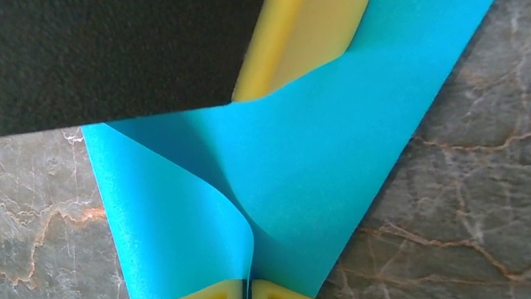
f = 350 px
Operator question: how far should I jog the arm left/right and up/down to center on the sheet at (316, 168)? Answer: right by 15 millimeters / up by 36 millimeters
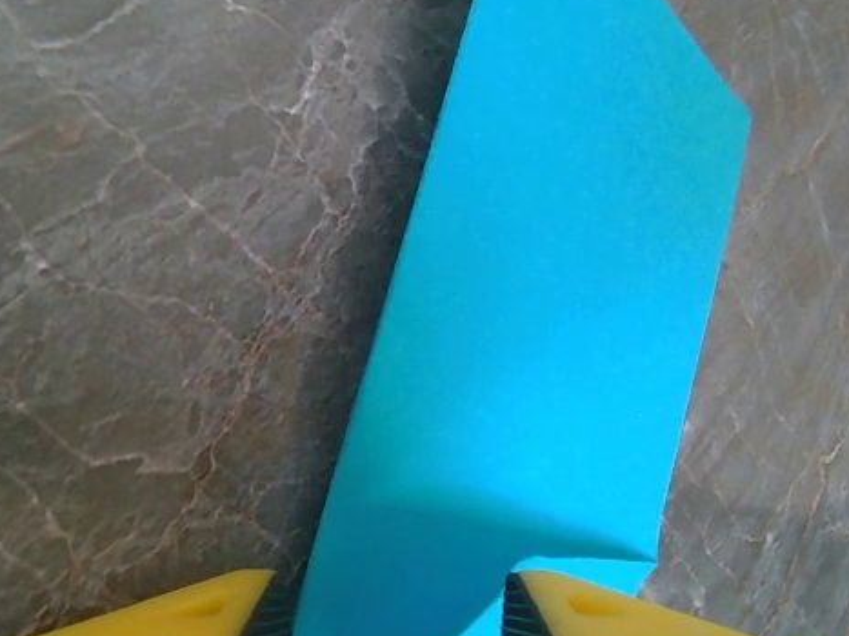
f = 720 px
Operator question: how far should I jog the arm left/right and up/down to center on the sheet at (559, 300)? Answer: right by 27 millimeters / up by 25 millimeters
